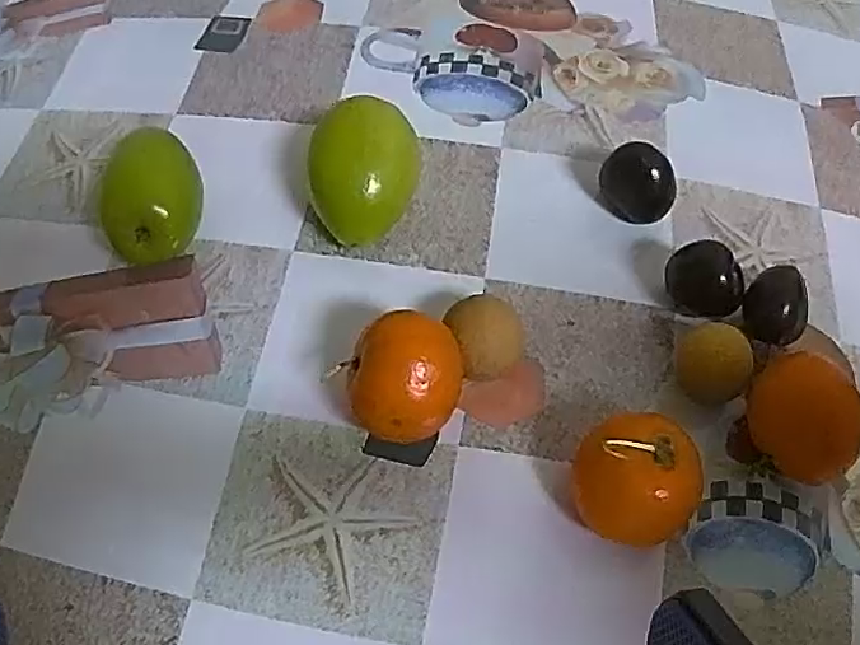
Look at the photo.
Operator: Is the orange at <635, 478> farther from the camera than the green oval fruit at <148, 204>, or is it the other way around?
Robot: The green oval fruit.
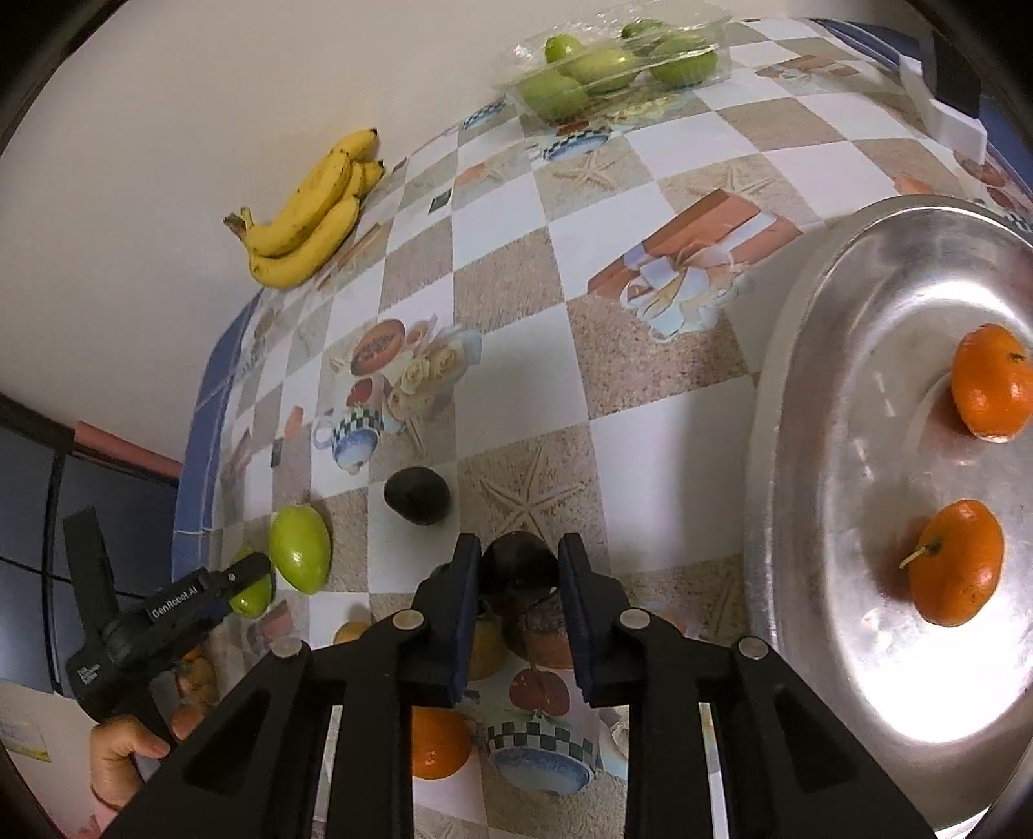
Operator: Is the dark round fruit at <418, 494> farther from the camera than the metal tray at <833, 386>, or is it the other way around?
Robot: The dark round fruit.
